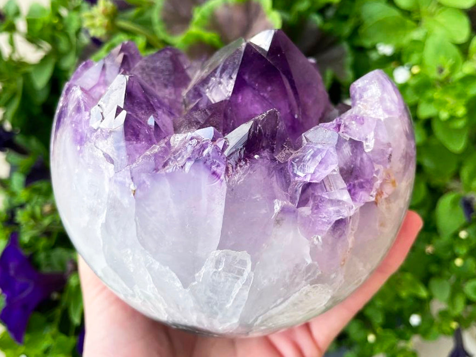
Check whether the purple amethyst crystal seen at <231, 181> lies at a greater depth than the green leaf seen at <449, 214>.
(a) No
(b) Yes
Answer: (a) No
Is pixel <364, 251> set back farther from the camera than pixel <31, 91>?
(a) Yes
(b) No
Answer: (b) No
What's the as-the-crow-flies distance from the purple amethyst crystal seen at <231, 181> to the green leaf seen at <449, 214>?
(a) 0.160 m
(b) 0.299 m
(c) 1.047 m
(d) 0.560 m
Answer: (a) 0.160 m
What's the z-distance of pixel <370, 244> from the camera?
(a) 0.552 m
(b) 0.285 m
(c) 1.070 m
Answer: (b) 0.285 m
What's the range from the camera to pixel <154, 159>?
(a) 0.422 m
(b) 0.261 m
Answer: (b) 0.261 m
